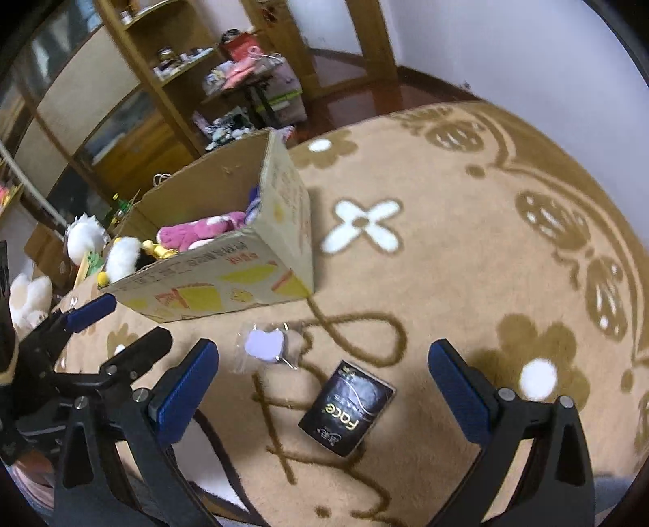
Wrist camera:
From the lens, pixel 458,129 is about 0.292 m away.
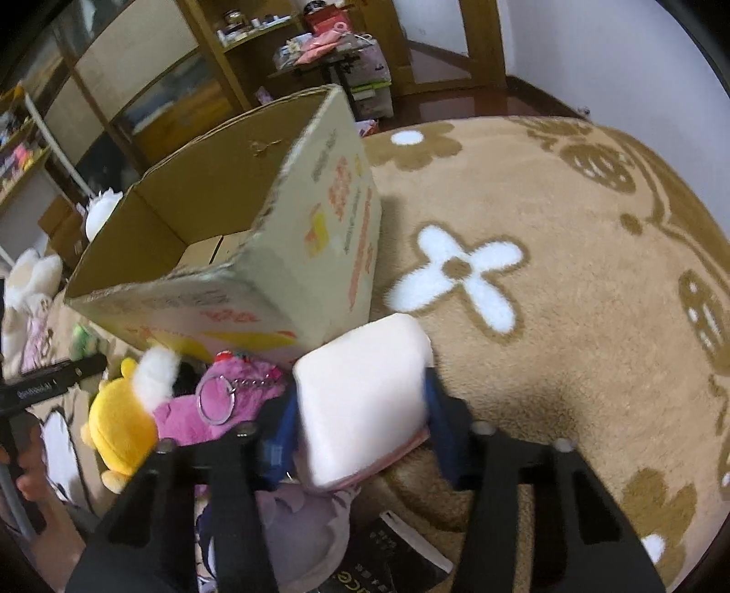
From the lens, pixel 567,245 is about 0.147 m away.
